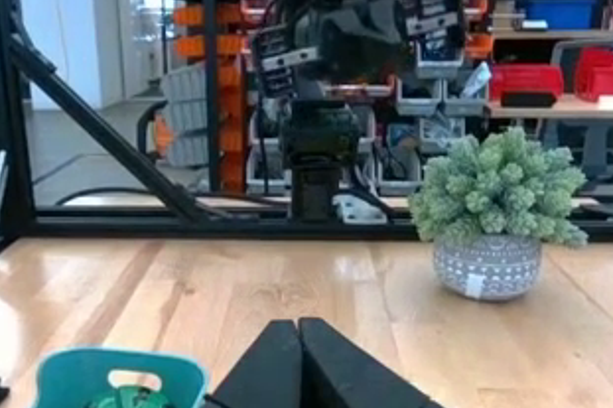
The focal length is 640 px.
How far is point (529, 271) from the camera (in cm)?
53.8
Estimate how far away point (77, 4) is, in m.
4.77
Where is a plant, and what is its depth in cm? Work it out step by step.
Pixel: (497, 190)
Edge pixels: (423, 184), (580, 186)
Size in the image = √((580 - 423)² + (186 - 184)²) = 157 px
Real size ≈ 12.7 cm
Distance from the camera = focal length · real size / size in the image = 640 · 12.7 / 157 = 51.8 cm
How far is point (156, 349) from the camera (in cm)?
50.0
